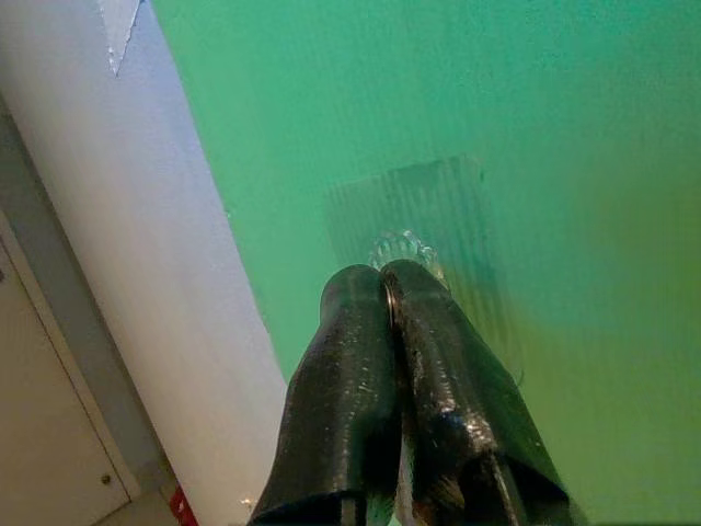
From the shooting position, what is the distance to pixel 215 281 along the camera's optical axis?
9.94 inches

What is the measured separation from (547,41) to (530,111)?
1.2 cm

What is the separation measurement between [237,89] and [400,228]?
83mm

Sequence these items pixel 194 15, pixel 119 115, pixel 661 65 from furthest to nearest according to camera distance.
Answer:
pixel 119 115 > pixel 194 15 > pixel 661 65

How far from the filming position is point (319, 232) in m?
0.149

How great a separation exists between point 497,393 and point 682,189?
0.049 m

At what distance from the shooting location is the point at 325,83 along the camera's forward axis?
0.120 m

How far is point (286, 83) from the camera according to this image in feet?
0.436

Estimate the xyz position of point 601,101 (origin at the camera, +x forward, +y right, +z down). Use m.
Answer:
(0.077, 0.044, -0.027)

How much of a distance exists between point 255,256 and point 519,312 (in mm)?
126

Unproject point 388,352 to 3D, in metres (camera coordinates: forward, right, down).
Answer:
(0.069, 0.006, 0.015)

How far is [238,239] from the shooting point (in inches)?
8.11

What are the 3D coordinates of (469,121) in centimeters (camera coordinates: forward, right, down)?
(9.5, 2.5, -2.9)

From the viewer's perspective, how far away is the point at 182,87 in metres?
0.196

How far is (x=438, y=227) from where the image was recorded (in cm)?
11.1

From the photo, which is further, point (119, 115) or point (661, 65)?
point (119, 115)

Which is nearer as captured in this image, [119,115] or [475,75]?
[475,75]

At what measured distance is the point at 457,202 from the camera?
0.343 feet

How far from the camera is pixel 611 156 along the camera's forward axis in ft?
0.261

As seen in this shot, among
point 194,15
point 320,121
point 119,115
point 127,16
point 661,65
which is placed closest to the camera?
point 661,65

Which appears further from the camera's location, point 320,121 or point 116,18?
point 116,18

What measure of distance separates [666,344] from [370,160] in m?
0.078
